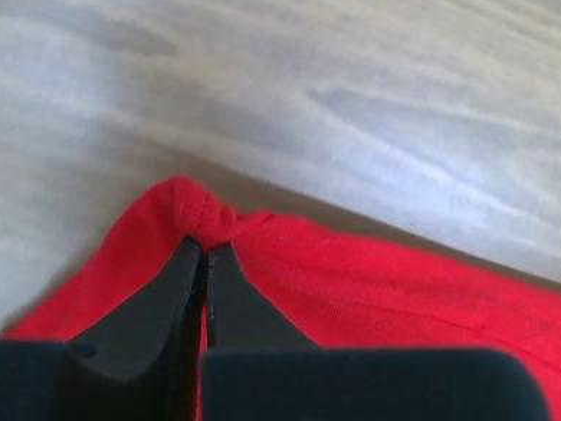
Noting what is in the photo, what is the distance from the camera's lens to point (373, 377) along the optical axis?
1.30 inches

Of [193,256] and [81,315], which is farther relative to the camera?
[81,315]

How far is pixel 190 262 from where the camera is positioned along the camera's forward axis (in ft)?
0.39

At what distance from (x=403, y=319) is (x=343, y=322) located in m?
0.02

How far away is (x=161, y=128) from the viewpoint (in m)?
0.19

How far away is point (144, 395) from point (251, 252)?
145 millimetres

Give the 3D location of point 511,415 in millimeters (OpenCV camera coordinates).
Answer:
(12, 11, 32)

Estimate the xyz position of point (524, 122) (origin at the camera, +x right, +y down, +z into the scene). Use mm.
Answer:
(93, -34, 221)

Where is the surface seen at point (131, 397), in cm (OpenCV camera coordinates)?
(-1.2, 1.5, 4.4)

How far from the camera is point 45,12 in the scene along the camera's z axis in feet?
0.56

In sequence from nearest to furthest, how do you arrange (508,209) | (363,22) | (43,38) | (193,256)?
(193,256) < (43,38) < (363,22) < (508,209)

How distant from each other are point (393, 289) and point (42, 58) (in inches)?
5.82

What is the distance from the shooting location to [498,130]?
0.22 meters

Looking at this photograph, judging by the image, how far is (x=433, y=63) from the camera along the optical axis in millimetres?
207

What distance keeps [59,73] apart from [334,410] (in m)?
0.17

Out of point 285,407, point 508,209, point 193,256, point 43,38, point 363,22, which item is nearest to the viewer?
point 285,407

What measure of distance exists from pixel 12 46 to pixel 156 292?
0.387ft

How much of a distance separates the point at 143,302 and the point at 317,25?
0.432 feet

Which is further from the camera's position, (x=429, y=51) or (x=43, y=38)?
(x=429, y=51)

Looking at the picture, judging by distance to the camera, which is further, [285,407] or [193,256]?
[193,256]

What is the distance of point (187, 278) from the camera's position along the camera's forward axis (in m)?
0.11

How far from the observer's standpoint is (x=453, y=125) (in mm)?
215

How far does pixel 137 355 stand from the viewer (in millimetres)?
72
